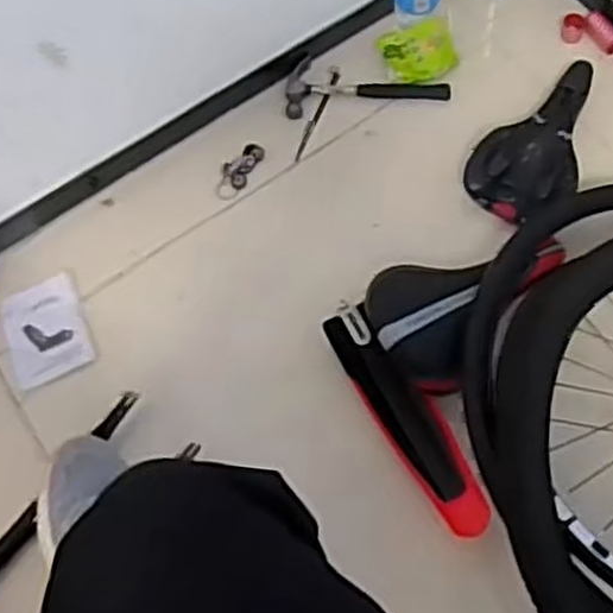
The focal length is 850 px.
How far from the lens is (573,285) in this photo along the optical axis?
0.86m

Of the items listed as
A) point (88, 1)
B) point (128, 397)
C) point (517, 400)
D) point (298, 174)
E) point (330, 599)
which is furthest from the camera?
point (298, 174)

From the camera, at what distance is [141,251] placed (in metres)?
1.11

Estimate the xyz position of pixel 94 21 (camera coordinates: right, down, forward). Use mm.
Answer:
(-232, -312, 939)

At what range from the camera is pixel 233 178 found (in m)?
1.14

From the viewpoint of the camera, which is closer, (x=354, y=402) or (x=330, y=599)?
(x=330, y=599)

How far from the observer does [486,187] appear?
1.04 meters

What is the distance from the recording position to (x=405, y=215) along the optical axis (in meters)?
1.08

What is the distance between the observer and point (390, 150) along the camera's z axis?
44.75 inches

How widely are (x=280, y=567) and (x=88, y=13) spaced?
681mm

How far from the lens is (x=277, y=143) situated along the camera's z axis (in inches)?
45.53

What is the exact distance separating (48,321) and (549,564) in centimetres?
65.3

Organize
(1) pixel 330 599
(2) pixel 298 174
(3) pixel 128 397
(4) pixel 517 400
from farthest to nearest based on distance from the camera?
(2) pixel 298 174 > (3) pixel 128 397 > (4) pixel 517 400 > (1) pixel 330 599

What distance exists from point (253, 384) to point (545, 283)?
35.5 cm

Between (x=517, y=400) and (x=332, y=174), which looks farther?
(x=332, y=174)

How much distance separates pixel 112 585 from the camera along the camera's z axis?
45.7cm

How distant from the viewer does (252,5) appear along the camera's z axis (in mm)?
1041

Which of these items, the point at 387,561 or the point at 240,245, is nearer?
the point at 387,561

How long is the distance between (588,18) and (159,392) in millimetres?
760

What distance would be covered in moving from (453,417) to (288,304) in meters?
0.24

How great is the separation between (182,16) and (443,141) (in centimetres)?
37.9

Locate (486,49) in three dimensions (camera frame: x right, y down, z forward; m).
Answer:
(0.278, -0.398, 1.269)

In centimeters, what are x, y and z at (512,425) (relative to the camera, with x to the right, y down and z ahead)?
(19.8, 11.4, 82.2)
